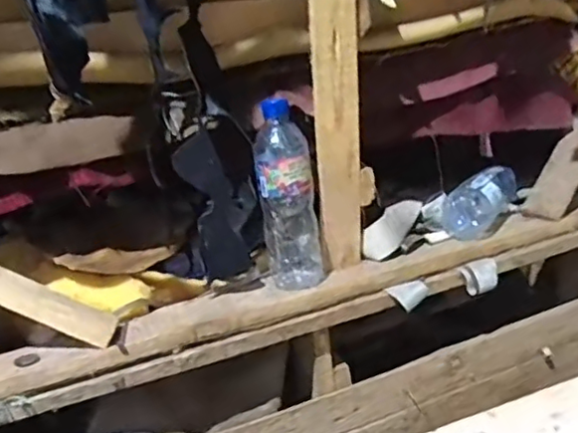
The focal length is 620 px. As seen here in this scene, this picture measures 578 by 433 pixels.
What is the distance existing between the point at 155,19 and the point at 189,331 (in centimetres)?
33.6

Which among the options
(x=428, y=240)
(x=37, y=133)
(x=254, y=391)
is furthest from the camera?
(x=428, y=240)

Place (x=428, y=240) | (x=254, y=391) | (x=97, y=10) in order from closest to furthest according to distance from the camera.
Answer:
(x=97, y=10), (x=254, y=391), (x=428, y=240)

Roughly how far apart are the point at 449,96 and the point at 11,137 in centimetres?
55.9

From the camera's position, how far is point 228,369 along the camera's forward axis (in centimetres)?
74.4

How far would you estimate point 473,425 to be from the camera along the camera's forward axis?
0.700 meters

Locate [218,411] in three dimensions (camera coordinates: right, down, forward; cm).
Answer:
(-8.6, 23.6, 74.7)

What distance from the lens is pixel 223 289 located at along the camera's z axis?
774 mm

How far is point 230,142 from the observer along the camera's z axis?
755mm

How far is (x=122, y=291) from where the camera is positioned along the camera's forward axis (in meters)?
0.729

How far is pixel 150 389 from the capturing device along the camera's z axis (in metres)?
0.715

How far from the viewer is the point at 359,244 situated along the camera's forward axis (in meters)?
0.795

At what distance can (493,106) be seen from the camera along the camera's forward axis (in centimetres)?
88.2

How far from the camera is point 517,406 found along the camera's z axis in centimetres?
71.6

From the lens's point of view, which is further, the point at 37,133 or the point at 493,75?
the point at 493,75

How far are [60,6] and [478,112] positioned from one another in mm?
572

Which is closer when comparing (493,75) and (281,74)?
(281,74)

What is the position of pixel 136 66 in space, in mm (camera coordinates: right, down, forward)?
(-166, -164, 674)

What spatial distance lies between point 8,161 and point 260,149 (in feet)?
0.875

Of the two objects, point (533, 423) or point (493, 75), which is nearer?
point (533, 423)

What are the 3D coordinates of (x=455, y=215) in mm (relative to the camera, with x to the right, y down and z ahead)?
(227, -1, 846)

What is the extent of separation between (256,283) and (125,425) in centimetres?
22.7

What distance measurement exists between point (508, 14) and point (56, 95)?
62.8cm
